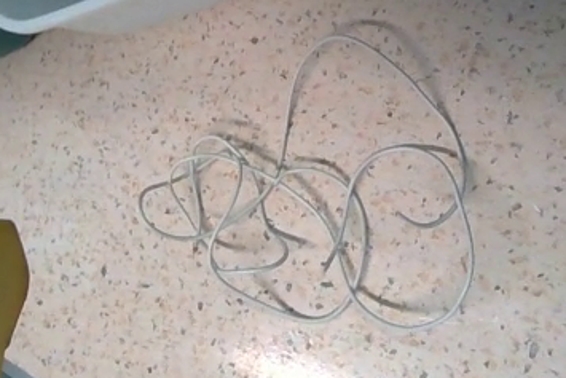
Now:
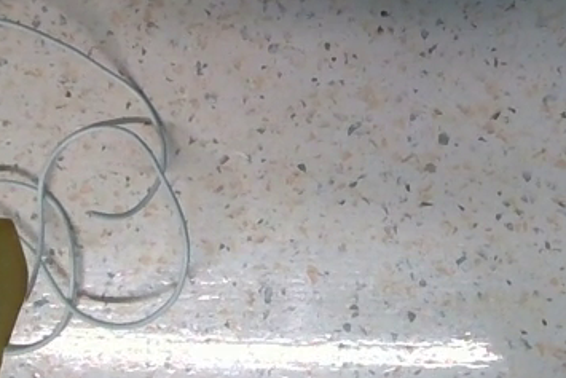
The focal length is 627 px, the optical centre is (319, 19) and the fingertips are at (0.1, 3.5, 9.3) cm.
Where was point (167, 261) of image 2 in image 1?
[443, 285]
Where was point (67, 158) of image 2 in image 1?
[377, 168]
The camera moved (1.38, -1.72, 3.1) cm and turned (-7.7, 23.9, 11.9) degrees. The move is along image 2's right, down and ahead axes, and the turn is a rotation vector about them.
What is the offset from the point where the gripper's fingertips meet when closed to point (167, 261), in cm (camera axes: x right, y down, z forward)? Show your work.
Same point in image 1: (443, 285)
Lens distortion: small
Without the rotation = (443, 285) rotated by (7.7, -23.9, -11.9) degrees = (221, 185)
Parallax in y = 185 - 261 = -76 px
Pixels from centre = 185 - 19 = 166 px
Depth = (focal length · move down - pixels from centre · move ahead) / parallax = (627 · (-1.72) - 166 · 3.1) / (-76) = (-1078.44 - 514.6) / (-76) = -1593.04 / (-76) = 21.0 cm
Right of the camera = (x - centre x) · depth / focal length = (167 - 319) · 21.0 / 627 = -5.1 cm
Down from the camera = (y - centre y) · depth / focal length = (261 - 19) · 21.0 / 627 = 8.1 cm
Offset = (right, down, depth) - fingertips = (-5.1, 8.1, 21.0) - (0.1, 3.5, 9.3) = (-5.2, 4.6, 11.7) cm
Between the fingers? no
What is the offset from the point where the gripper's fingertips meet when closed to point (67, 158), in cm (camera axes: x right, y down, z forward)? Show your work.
Same point in image 1: (377, 168)
Lens distortion: small
Without the rotation = (377, 168) rotated by (7.7, -23.9, -11.9) degrees = (133, 97)
Parallax in x = 133 - 67 = 66 px
Pixels from centre = 133 - 319 = -186 px
Depth = (focal length · move right - pixels from centre · move ahead) / parallax = (627 · 1.38 - (-186) · 3.1) / 66 = (865.26 - (-576.6)) / 66 = 1441.86 / 66 = 21.8 cm
Right of the camera = (x - centre x) · depth / focal length = (67 - 319) · 21.8 / 627 = -8.8 cm
Down from the camera = (y - centre y) · depth / focal length = (158 - 19) · 21.8 / 627 = 4.8 cm
Offset = (right, down, depth) - fingertips = (-8.8, 4.8, 21.8) - (0.1, 3.5, 9.3) = (-8.9, 1.3, 12.5) cm
Between the fingers? no
